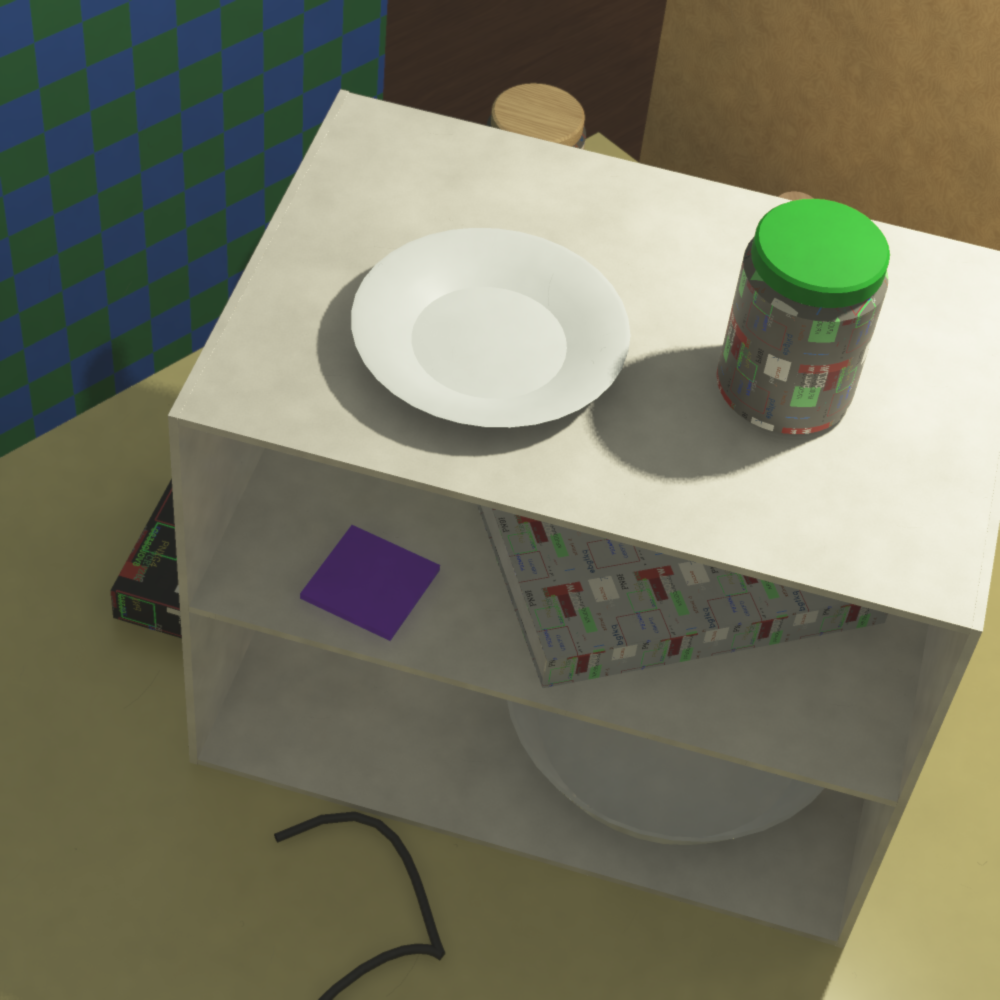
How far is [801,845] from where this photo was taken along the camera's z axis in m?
1.395

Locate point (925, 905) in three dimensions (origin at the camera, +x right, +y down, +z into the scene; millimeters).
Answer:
(285, 271, 1379)

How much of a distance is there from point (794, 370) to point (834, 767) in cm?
25.8

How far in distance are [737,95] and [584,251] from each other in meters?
0.630

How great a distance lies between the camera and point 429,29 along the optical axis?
3.289 meters

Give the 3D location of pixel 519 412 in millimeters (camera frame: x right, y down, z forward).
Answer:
(11, -48, 1141)

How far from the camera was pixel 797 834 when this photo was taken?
4.594 ft

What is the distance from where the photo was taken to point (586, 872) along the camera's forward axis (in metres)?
1.371

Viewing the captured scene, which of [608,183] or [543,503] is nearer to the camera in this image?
[543,503]

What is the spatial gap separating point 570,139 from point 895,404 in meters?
0.552

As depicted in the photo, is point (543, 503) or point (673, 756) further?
point (673, 756)

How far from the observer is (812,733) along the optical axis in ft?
4.084

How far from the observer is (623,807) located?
4.587 ft

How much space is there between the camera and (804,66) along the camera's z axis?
68.55 inches

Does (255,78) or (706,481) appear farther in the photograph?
(255,78)

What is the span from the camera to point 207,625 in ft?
4.357

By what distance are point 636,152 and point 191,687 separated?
1958 millimetres
